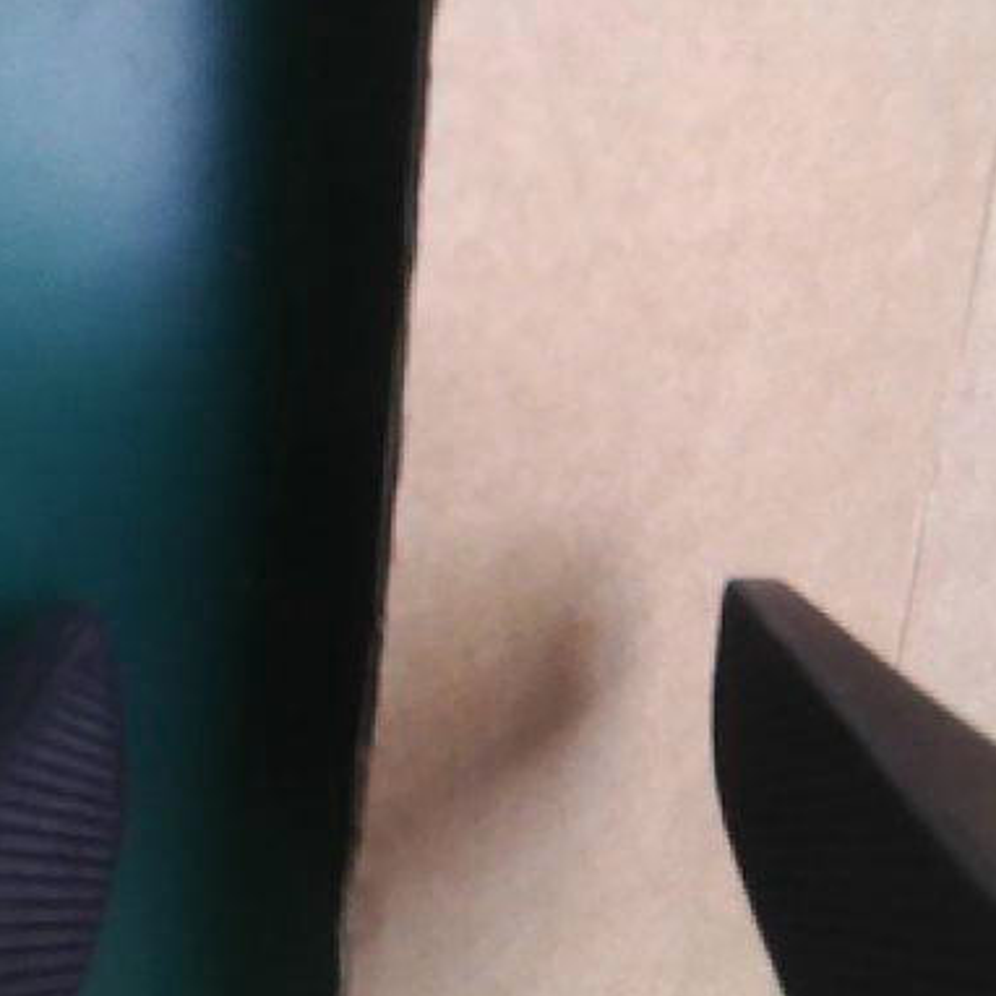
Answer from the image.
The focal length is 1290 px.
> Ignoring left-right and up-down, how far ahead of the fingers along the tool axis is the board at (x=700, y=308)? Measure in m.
About 0.03 m
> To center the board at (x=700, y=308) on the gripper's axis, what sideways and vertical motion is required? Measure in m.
Right by 0.03 m and up by 0.03 m
